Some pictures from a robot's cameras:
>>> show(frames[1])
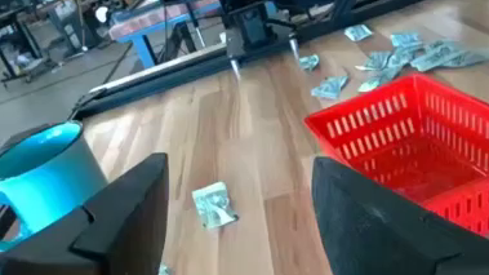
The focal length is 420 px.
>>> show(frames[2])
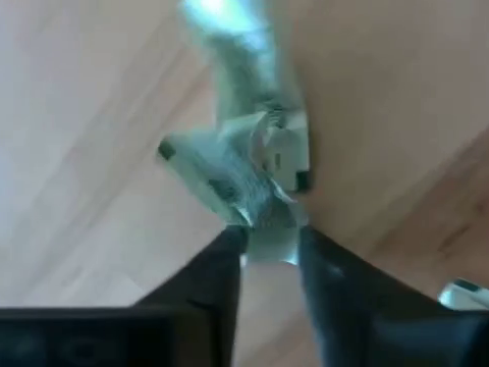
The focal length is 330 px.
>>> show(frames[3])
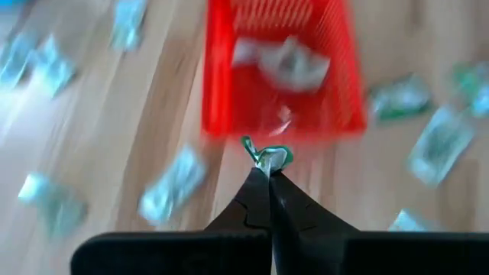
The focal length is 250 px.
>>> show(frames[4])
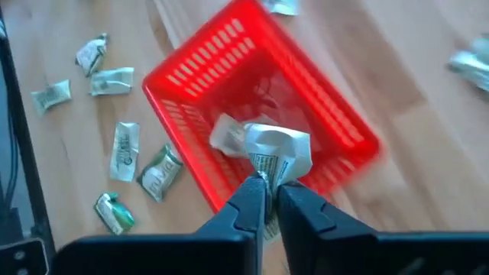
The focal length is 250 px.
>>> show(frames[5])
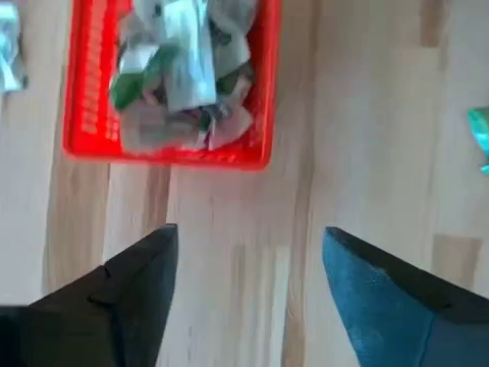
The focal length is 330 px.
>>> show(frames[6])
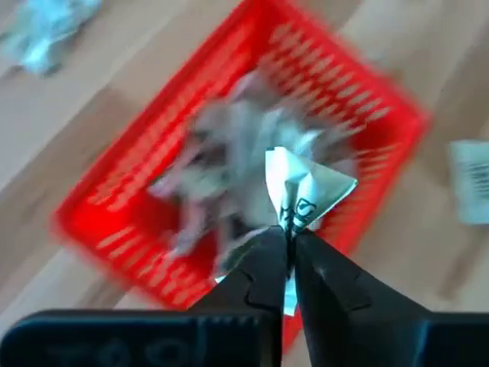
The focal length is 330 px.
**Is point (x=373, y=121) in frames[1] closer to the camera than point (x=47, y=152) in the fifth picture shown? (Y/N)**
N

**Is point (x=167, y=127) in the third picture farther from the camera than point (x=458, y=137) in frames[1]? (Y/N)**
N

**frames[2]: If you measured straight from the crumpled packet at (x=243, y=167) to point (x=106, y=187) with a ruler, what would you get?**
5.4 cm

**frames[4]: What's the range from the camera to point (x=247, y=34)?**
21.2 cm

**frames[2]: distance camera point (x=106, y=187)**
11.9 cm

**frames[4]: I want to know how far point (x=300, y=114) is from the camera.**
21.7 cm

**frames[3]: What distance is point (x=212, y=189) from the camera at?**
21.6 cm

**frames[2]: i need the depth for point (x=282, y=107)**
9.4 cm

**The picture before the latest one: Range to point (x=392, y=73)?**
23.0 cm

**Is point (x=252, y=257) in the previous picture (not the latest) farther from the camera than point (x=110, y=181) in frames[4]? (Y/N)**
N

